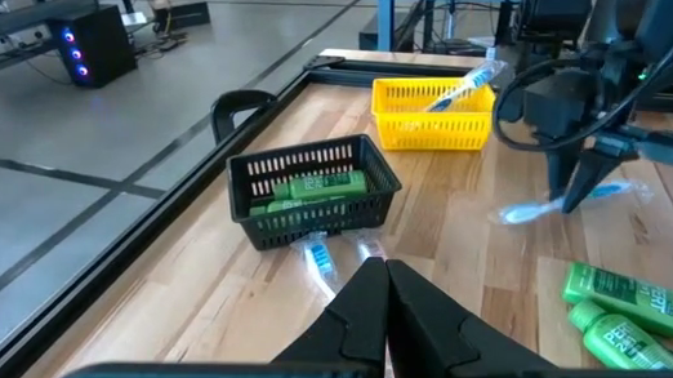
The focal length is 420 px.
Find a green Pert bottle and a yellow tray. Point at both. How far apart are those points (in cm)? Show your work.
Green Pert bottle: pixel (312, 187), depth: about 44.1 cm
Yellow tray: pixel (455, 130), depth: about 51.1 cm
Difference across the image: about 18.5 cm
Depth difference = 51.1 - 44.1 = 7.0 cm
Straight-line distance = sqrt(difference across the image^2 + depth difference^2) = sqrt(18.5^2 + 7.0^2) = 19.8 cm
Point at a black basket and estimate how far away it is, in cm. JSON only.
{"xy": [263, 169], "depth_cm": 45.3}
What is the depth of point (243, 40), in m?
4.10
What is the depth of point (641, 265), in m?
0.37
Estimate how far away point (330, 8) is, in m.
4.99
